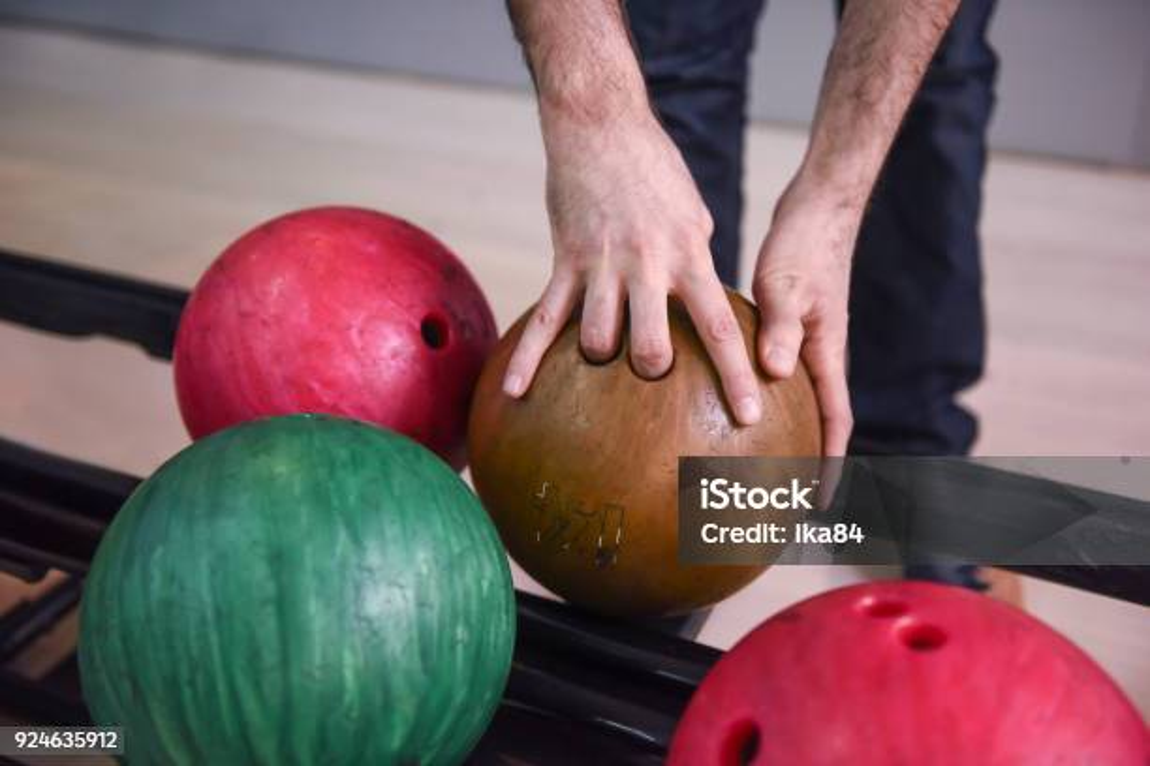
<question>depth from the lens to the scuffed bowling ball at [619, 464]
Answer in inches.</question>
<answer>48</answer>
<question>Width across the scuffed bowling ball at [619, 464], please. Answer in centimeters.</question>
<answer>21</answer>
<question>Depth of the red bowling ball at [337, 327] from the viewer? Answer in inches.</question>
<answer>53</answer>
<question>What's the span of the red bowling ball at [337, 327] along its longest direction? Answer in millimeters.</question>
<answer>213</answer>
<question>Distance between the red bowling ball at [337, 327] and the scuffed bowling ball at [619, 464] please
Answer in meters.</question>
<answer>0.24</answer>
